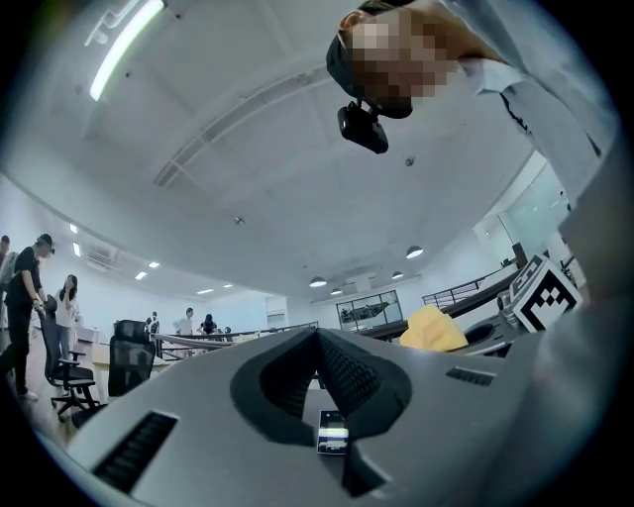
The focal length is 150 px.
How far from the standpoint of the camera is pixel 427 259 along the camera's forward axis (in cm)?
555.1

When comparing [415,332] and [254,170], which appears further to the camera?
[254,170]

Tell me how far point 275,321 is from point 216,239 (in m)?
3.972

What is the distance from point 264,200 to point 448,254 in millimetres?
6173

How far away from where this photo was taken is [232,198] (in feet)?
8.941

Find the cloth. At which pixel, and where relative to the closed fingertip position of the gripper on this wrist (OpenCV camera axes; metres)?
[432, 329], offset (0.151, 0.052, 0.055)

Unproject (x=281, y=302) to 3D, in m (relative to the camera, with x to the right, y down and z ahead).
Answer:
(-1.435, 1.977, 5.789)

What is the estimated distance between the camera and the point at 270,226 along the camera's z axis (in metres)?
3.725

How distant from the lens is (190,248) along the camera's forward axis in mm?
2380

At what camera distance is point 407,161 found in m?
1.838

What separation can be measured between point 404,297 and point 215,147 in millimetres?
7784

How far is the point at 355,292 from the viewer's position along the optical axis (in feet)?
21.053

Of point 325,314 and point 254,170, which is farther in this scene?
point 325,314

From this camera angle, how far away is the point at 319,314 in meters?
6.520

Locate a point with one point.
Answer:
(317, 340)

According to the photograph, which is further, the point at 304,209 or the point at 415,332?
the point at 304,209

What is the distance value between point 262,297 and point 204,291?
2.734 m

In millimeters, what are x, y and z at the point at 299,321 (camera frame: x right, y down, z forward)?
(-750, 2860, 5969)

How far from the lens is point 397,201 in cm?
346.7
